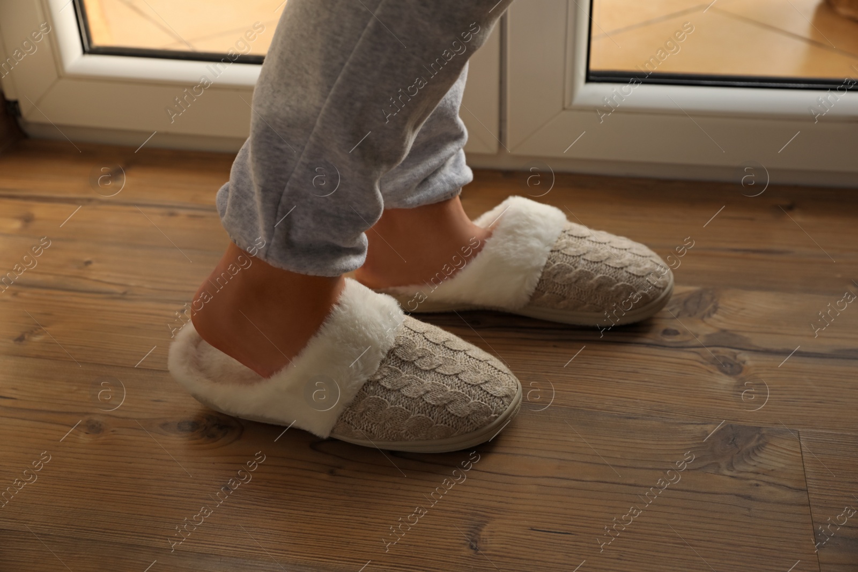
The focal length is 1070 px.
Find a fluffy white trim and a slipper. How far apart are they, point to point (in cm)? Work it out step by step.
Fluffy white trim: at (298, 379), depth ≈ 75.7 cm
Slipper: at (364, 381), depth ≈ 76.9 cm
Offset across the image ≈ 4.5 cm
Depth offset = 76.9 - 75.7 = 1.2 cm
Distance = √(offset across the image² + depth offset²) = √(4.5² + 1.2²) = 4.7 cm
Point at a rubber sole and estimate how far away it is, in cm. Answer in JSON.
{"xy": [407, 444], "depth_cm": 77.7}
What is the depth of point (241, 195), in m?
0.691
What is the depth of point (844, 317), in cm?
89.1
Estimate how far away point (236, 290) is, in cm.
74.6
